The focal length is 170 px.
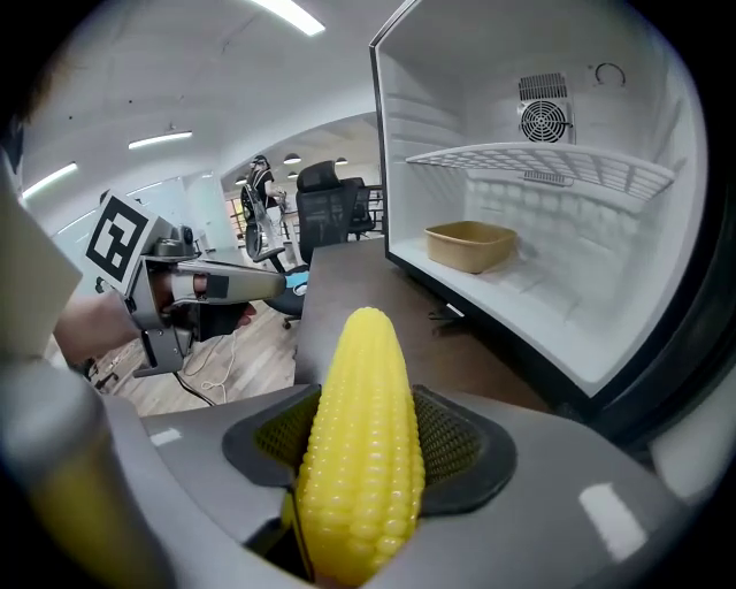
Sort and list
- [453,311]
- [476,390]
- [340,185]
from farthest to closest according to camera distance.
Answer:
[340,185] > [453,311] > [476,390]

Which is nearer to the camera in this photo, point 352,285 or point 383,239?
point 352,285

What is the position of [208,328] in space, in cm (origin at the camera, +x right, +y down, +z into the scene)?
(-16.9, 3.3, 14.4)

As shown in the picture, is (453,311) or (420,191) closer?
(453,311)

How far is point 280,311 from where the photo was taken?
3.090ft

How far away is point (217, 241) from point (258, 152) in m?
2.446

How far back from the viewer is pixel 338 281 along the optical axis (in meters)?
0.378

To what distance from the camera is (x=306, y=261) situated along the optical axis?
127.3cm

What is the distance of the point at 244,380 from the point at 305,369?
122.8cm

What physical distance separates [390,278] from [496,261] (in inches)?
7.92

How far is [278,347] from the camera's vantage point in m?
1.241

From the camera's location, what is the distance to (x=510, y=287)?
7.76 inches

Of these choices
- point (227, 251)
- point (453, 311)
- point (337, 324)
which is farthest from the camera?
point (227, 251)

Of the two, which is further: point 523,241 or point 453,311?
point 523,241

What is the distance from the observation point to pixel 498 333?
0.168 meters

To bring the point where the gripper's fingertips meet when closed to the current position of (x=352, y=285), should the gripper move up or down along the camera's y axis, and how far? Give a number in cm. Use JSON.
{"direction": "up", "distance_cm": 7.6}

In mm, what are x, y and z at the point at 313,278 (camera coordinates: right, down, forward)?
(-132, -43, 404)

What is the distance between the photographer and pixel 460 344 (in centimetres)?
20.4

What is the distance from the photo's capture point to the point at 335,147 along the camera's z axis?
10.299 feet

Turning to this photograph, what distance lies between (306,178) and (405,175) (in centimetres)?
100.6

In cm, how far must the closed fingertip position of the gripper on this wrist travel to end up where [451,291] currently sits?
18.4

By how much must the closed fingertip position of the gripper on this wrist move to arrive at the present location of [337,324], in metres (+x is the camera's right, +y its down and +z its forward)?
(-0.040, -0.010, 0.153)

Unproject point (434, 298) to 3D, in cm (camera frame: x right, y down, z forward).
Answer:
(11.3, 0.3, 29.0)

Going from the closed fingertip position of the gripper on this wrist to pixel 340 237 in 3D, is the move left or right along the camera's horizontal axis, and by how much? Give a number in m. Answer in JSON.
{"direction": "left", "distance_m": 0.171}

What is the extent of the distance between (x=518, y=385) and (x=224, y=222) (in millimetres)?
5440

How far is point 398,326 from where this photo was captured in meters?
0.244

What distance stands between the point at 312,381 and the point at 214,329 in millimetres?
123
